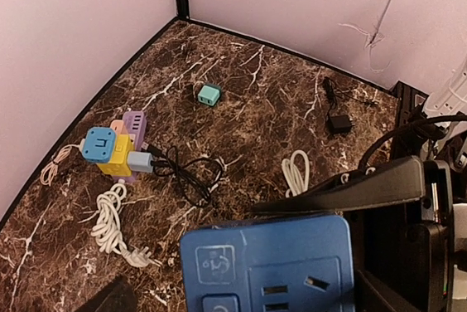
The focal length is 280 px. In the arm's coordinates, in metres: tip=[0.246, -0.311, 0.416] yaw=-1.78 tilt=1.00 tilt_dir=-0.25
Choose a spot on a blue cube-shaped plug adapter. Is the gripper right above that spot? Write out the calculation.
Blue cube-shaped plug adapter: pixel (274, 279)
Spot straight below the gripper: (244, 292)
Gap right in the picture: about 0.009 m
Gap up in the picture: about 0.004 m
Picture right, in the arm's axes = (cos(yaw), sin(yaw)) = (cos(-1.78), sin(-1.78)) = (-0.208, -0.978)
Picture up, in the arm's axes = (-sin(yaw), cos(yaw)) = (0.978, -0.208)
Move = gap right * picture right + gap up * picture up = 0.009 * (-0.208, -0.978) + 0.004 * (0.978, -0.208) = (0.002, -0.010) m
New position = tip + move = (0.246, -0.311) + (0.002, -0.010) = (0.248, -0.321) m
Distance to move = sqrt(0.002^2 + (-0.010)^2) = 0.010 m
Lined up (within 0.02 m)? 0.010 < 0.02, so yes
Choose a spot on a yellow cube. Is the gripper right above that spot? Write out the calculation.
Yellow cube: pixel (116, 167)
Spot straight below the gripper: (244, 292)
Gap right in the picture: about -0.205 m
Gap up in the picture: about 0.222 m
Picture right, in the arm's axes = (cos(yaw), sin(yaw)) = (cos(-1.78), sin(-1.78)) = (-0.208, -0.978)
Picture up, in the arm's axes = (-sin(yaw), cos(yaw)) = (0.978, -0.208)
Move = gap right * picture right + gap up * picture up = -0.205 * (-0.208, -0.978) + 0.222 * (0.978, -0.208) = (0.260, 0.154) m
New position = tip + move = (0.246, -0.311) + (0.260, 0.154) = (0.506, -0.157) m
Distance to move = sqrt(0.260^2 + 0.154^2) = 0.302 m
Lined up (within 0.02 m)? 0.302 >= 0.02, so no
